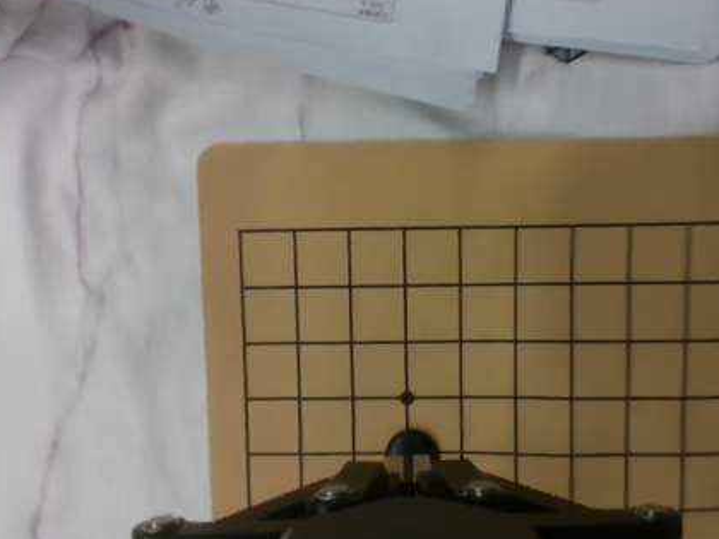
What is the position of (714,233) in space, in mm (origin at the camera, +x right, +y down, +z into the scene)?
(140, -14, 295)

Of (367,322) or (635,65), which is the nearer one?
(635,65)

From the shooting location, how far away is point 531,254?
30.6cm

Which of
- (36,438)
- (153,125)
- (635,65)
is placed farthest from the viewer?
(36,438)

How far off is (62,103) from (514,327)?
8.00 inches

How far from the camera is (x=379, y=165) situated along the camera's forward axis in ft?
1.01

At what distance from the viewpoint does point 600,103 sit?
29.3 cm

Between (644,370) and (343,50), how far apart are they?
0.17 m

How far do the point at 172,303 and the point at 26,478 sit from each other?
100 mm

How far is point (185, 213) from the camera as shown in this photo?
1.057ft

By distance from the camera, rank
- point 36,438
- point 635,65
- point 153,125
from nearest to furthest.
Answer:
point 635,65 < point 153,125 < point 36,438

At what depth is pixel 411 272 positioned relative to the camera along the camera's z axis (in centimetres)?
31.4

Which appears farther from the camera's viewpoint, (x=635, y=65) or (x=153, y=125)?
(x=153, y=125)

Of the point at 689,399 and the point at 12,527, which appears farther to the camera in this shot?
the point at 12,527

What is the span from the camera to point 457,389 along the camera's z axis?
1.042 ft

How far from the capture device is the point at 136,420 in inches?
13.24

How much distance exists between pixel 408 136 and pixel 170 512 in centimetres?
18.8

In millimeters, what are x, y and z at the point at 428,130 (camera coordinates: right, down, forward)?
(27, -55, 304)

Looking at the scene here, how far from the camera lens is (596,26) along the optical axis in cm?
28.7

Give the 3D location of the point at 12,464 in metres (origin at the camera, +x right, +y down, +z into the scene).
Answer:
(-0.147, 0.083, 0.345)

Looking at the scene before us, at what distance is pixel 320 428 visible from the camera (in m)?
0.33

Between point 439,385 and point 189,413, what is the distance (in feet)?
0.35

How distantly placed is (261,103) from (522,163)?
0.350ft
